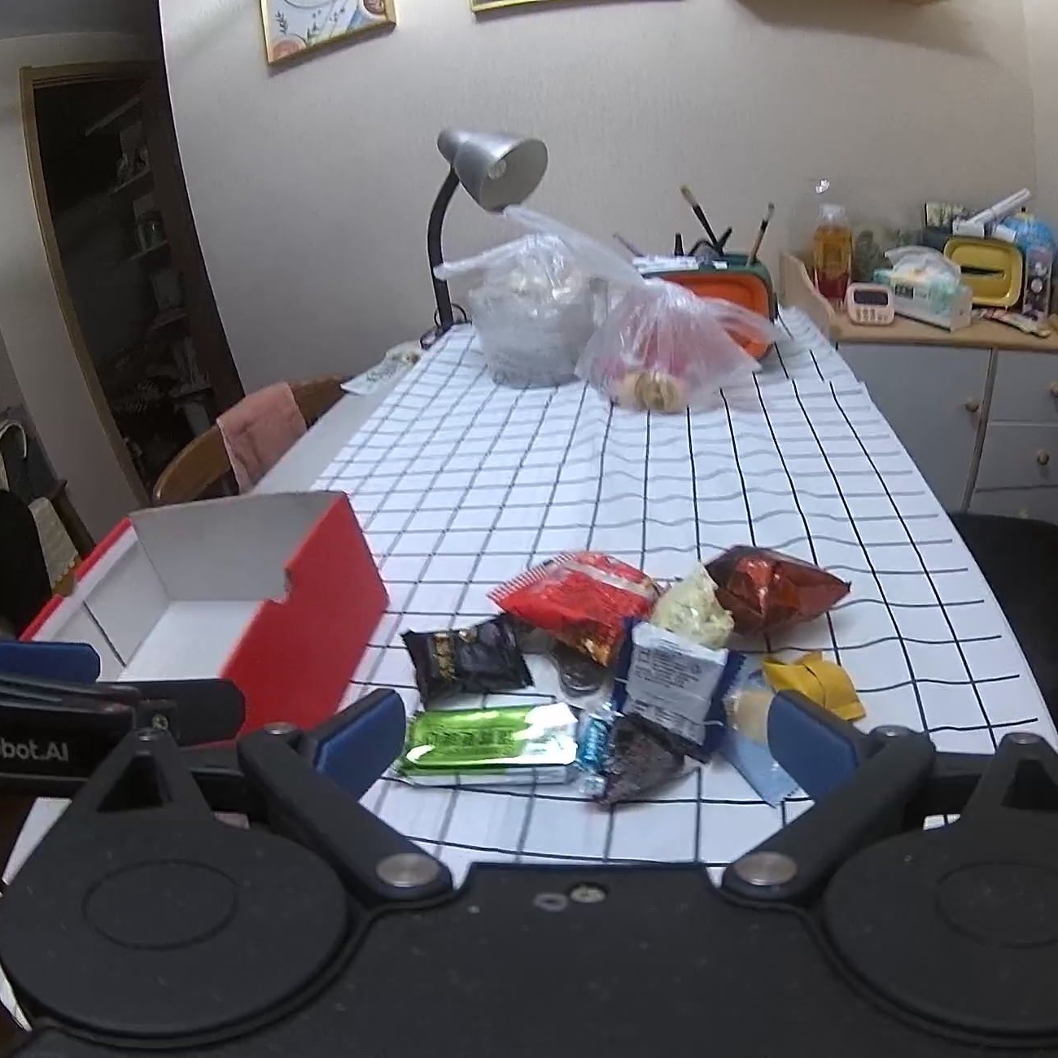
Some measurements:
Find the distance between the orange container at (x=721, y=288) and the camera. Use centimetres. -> approx. 70 cm
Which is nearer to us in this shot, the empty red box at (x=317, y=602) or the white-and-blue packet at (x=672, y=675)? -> the white-and-blue packet
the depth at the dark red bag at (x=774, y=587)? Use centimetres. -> approx. 36 cm
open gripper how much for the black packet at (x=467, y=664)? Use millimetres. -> approx. 43 mm
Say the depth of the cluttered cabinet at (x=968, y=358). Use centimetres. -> approx. 80 cm
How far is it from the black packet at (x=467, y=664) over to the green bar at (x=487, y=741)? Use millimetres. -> approx. 63 mm
